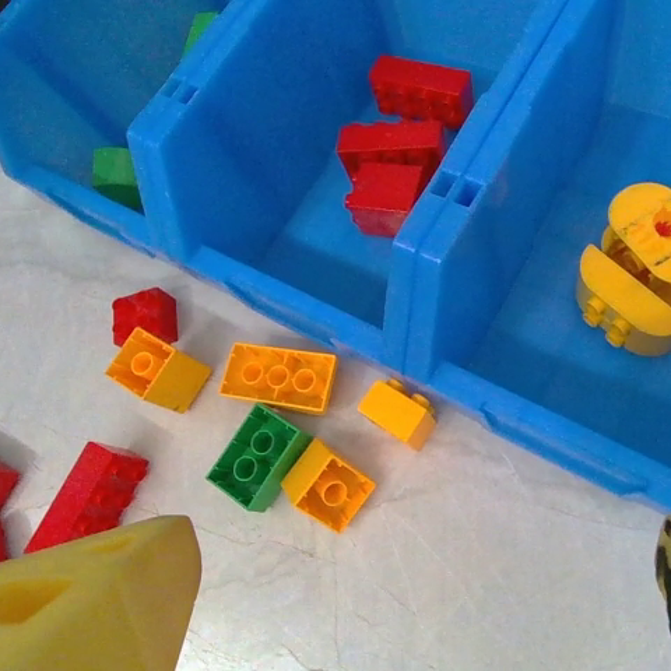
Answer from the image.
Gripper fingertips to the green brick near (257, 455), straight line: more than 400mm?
No

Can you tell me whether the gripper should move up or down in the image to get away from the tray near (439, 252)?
Down

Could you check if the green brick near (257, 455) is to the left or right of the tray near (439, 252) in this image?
Left

